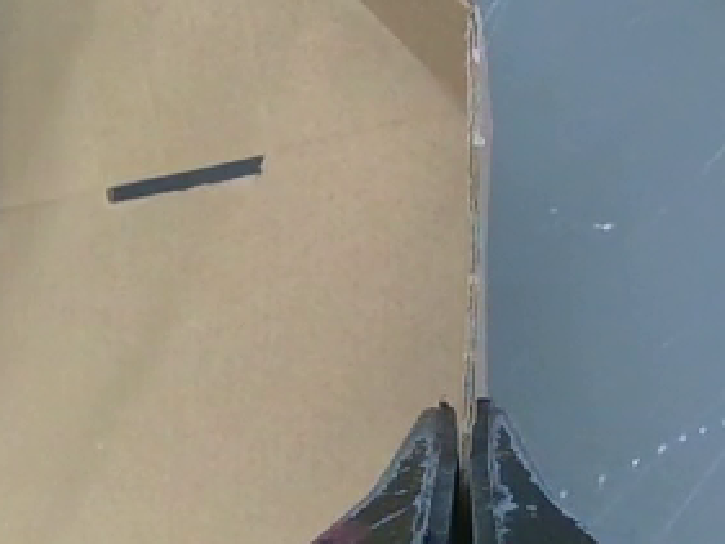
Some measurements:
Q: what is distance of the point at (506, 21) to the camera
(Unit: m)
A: about 0.345 meters
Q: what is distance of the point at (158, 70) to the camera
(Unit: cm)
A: about 23.1 centimeters
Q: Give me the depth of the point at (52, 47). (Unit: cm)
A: about 25.8 centimeters
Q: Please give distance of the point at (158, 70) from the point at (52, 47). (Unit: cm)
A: about 4.2 centimeters
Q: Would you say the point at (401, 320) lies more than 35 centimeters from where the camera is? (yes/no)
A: no
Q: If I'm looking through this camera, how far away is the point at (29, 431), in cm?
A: about 25.8 centimeters
